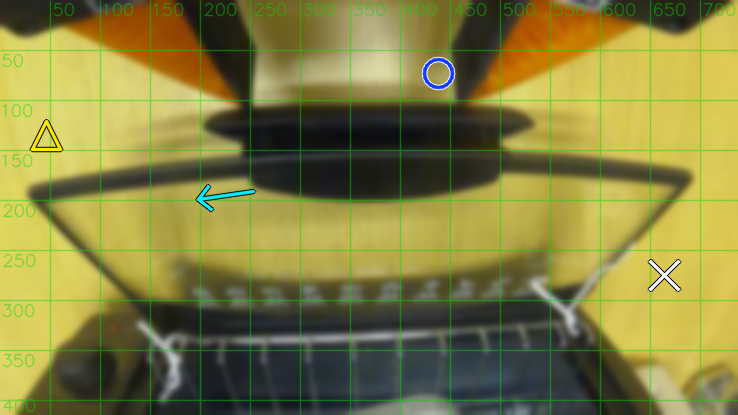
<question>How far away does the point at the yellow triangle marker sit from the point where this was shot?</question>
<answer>17.7 centimeters.</answer>
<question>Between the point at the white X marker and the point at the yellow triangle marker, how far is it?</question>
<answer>45.9 centimeters.</answer>
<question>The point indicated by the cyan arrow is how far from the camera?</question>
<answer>21.4 centimeters.</answer>
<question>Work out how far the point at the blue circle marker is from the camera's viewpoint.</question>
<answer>19.6 centimeters.</answer>
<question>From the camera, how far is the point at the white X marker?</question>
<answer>28.3 centimeters.</answer>
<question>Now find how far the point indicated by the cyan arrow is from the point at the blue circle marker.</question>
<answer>14.7 centimeters.</answer>
